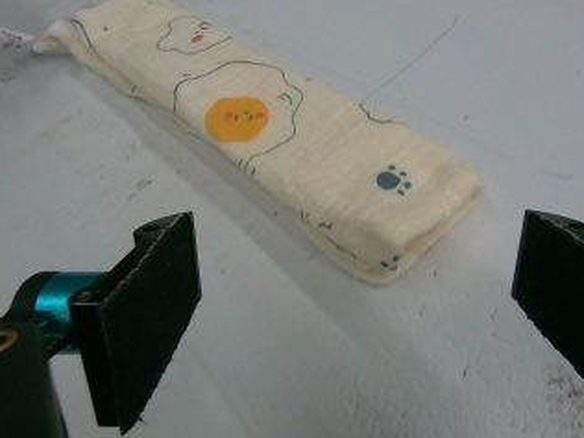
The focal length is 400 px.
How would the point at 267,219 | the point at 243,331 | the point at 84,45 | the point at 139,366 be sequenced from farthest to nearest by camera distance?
the point at 84,45 > the point at 267,219 > the point at 243,331 > the point at 139,366

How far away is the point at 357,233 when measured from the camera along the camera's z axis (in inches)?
6.19

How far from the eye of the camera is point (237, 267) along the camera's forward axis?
0.19m

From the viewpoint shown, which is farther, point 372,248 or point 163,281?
point 372,248

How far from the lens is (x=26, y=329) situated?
6.4cm

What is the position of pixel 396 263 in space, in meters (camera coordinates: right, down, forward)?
(0.041, 0.017, 0.155)

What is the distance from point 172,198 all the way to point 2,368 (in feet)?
0.56

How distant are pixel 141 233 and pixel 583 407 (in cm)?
15.5

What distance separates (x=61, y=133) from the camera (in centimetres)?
27.2

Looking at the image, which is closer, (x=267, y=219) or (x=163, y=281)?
(x=163, y=281)

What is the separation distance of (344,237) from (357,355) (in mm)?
47

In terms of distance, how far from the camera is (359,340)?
0.530ft

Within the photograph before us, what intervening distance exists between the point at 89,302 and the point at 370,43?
0.26 meters

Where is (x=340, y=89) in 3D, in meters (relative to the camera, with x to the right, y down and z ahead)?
(0.031, -0.081, 0.250)

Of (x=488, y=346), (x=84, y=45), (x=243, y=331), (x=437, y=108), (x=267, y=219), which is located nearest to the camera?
(x=488, y=346)

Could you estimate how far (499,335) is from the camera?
153 mm

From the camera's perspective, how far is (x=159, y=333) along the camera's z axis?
0.270ft

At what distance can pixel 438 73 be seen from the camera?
9.61 inches

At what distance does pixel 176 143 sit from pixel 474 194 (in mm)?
171

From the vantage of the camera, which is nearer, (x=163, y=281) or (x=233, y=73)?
(x=163, y=281)

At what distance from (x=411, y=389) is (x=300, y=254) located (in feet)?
0.24

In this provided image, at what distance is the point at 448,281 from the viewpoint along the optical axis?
16.9cm

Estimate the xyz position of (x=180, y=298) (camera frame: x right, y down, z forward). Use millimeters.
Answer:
(-25, 18, 92)
